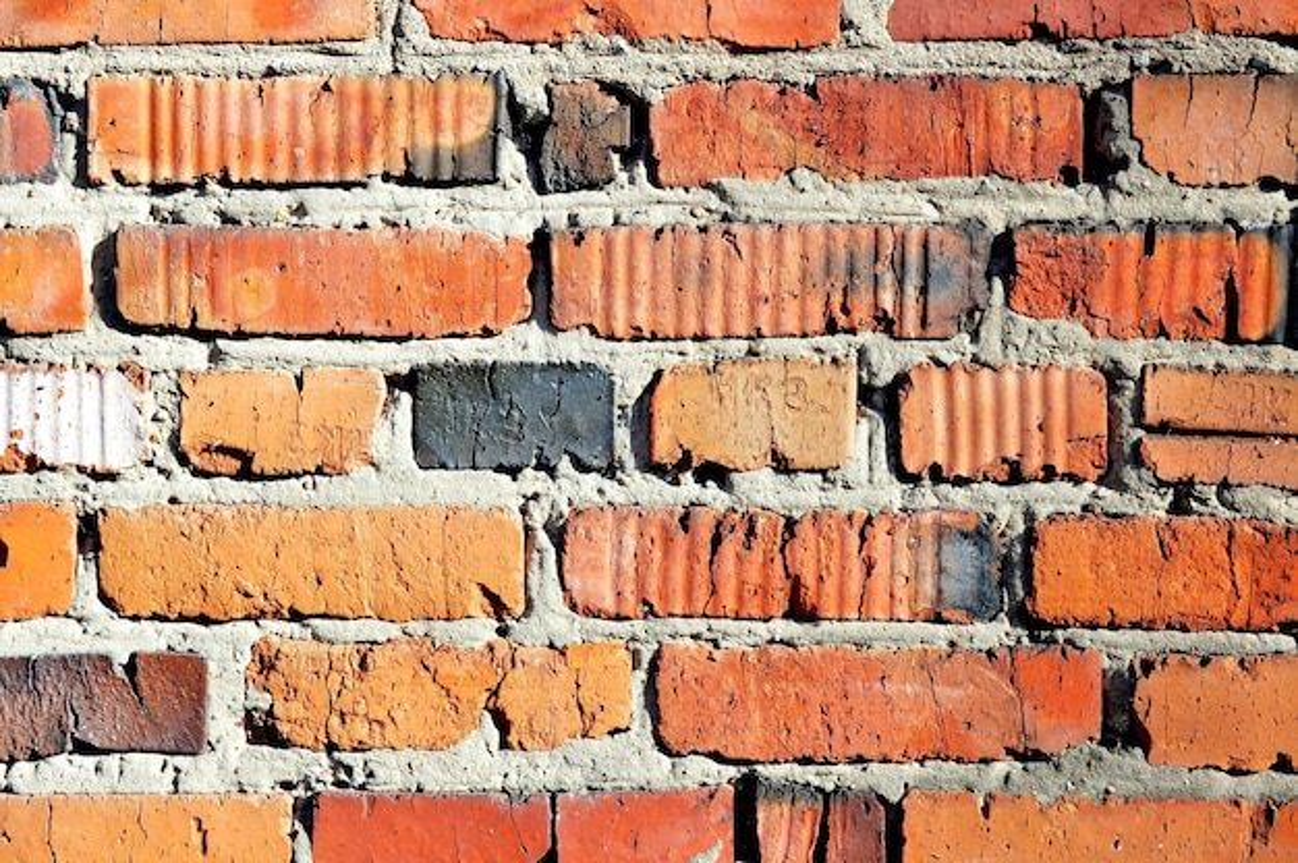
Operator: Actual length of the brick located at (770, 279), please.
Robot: Approx. 9.8 in
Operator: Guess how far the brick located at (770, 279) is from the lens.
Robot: Approx. 45.9 in
